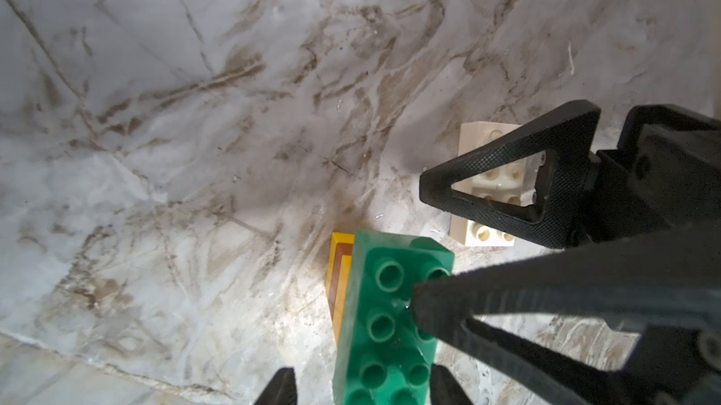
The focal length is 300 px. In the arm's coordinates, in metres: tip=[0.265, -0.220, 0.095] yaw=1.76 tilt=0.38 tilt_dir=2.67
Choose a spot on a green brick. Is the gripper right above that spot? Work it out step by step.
Green brick: at (386, 354)
Spot straight below the gripper: (361, 370)
Error right in the image ~ 0.009 m
Error up in the image ~ 0.003 m
Image right, in the arm's axes = (cos(yaw), sin(yaw)) = (cos(1.76), sin(1.76)) = (-0.188, 0.982)
Image up, in the arm's axes = (-sin(yaw), cos(yaw)) = (-0.982, -0.188)
Move = error right * image right + error up * image up = 0.009 * (-0.188, 0.982) + 0.003 * (-0.982, -0.188) = (-0.005, 0.008) m
New position = tip + move = (0.265, -0.220) + (-0.005, 0.008) = (0.260, -0.212) m
Length of the move = sqrt((-0.005)**2 + 0.008**2) = 0.009 m
Lined up (within 0.02 m)? 0.009 < 0.02, so yes
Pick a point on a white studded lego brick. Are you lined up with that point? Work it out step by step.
White studded lego brick: at (496, 185)
Spot straight below the gripper: (361, 370)
Error right in the image ~ 0.096 m
Error up in the image ~ 0.050 m
Image right, in the arm's axes = (cos(yaw), sin(yaw)) = (cos(1.76), sin(1.76)) = (-0.188, 0.982)
Image up, in the arm's axes = (-sin(yaw), cos(yaw)) = (-0.982, -0.188)
Move = error right * image right + error up * image up = 0.096 * (-0.188, 0.982) + 0.050 * (-0.982, -0.188) = (-0.067, 0.085) m
New position = tip + move = (0.265, -0.220) + (-0.067, 0.085) = (0.198, -0.135) m
Length of the move = sqrt((-0.067)**2 + 0.085**2) = 0.108 m
Lined up (within 0.02 m)? 0.108 >= 0.02, so no
